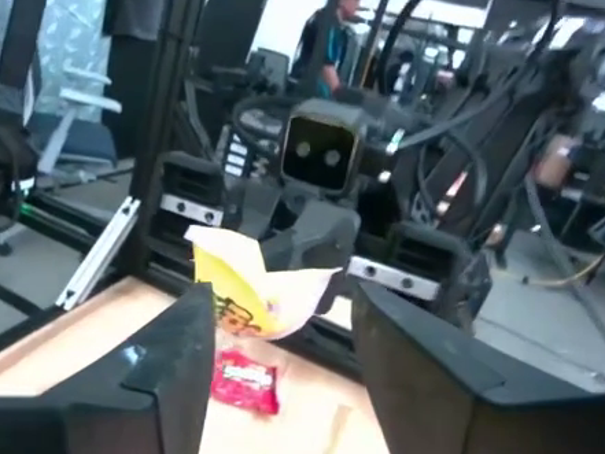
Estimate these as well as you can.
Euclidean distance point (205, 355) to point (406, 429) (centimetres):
4.0
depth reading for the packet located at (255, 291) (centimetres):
16.9
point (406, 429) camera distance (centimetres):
8.5
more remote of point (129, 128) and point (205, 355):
point (129, 128)
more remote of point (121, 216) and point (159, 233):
point (121, 216)
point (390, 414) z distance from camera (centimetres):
9.2
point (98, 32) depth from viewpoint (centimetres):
263.9
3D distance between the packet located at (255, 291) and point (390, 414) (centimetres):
8.6
